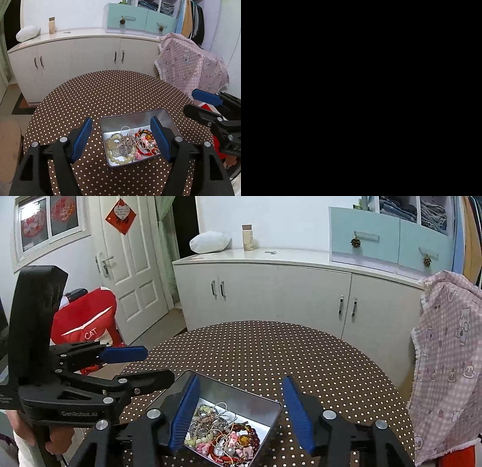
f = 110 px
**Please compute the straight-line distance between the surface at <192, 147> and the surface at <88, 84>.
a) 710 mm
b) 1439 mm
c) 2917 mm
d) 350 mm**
d) 350 mm

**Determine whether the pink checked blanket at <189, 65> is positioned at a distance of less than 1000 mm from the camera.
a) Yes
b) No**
a) Yes

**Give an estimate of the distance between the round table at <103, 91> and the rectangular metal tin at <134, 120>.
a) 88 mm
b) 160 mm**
b) 160 mm

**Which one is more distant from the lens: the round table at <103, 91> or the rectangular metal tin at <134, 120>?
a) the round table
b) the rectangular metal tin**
a) the round table

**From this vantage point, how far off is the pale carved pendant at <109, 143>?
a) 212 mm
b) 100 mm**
a) 212 mm

